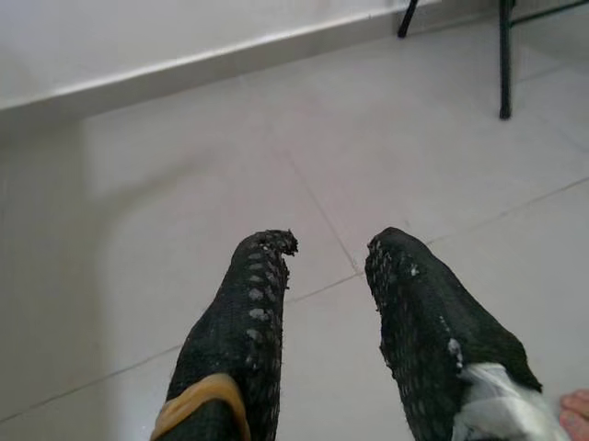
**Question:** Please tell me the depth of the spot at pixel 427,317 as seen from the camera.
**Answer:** 0.063 m

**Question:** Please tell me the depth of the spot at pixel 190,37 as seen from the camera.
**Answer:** 0.919 m

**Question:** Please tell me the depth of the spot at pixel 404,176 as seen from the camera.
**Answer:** 0.794 m

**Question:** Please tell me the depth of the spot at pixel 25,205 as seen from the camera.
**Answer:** 0.791 m

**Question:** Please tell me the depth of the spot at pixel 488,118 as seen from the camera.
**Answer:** 0.883 m

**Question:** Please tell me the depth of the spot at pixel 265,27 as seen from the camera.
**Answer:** 0.973 m

